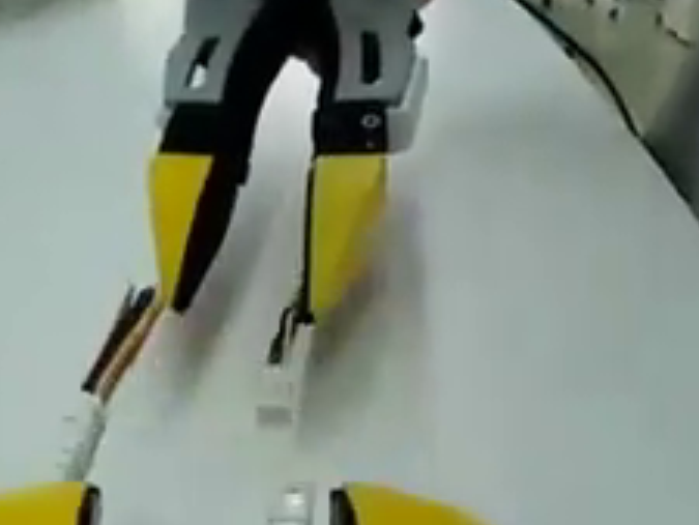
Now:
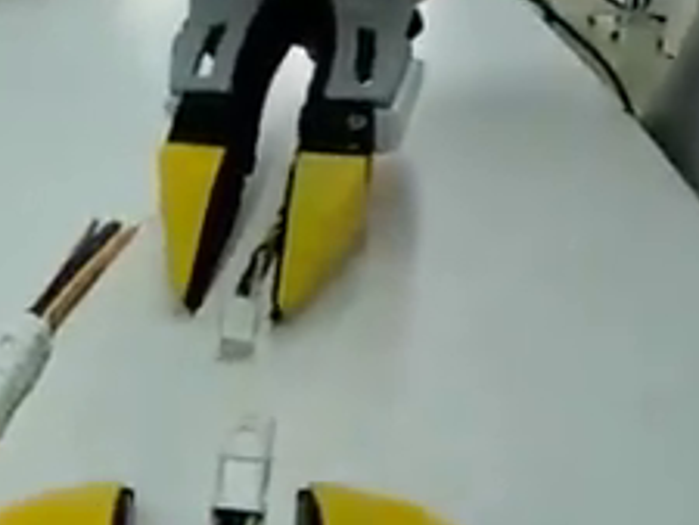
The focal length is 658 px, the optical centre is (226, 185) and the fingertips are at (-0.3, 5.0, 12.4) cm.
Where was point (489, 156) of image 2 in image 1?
[497, 176]
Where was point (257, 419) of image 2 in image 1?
[302, 483]
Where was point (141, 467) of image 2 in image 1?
[187, 524]
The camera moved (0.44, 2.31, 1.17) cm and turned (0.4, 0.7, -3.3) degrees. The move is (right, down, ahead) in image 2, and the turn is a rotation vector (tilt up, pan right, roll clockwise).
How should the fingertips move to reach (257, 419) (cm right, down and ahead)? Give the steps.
In image 1: (302, 483)
Lens distortion: too large to triangulate
Depth by eye ≈ 14.7 cm
Right of the camera ≈ 0.7 cm
Down from the camera ≈ 5.5 cm
Offset = (right, down, depth) - fingertips = (0.7, 5.5, 14.7) - (-0.3, 5.0, 12.4) = (1.0, 0.5, 2.3) cm
Would closing now pinch that exact spot? no
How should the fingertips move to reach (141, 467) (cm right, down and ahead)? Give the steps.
In image 1: (187, 524)
Lens distortion: too large to triangulate
Depth by eye ≈ 13.5 cm
Right of the camera ≈ -1.9 cm
Down from the camera ≈ 6.2 cm
Offset = (right, down, depth) - fingertips = (-1.9, 6.2, 13.5) - (-0.3, 5.0, 12.4) = (-1.6, 1.2, 1.1) cm
Would closing now pinch that exact spot? maybe
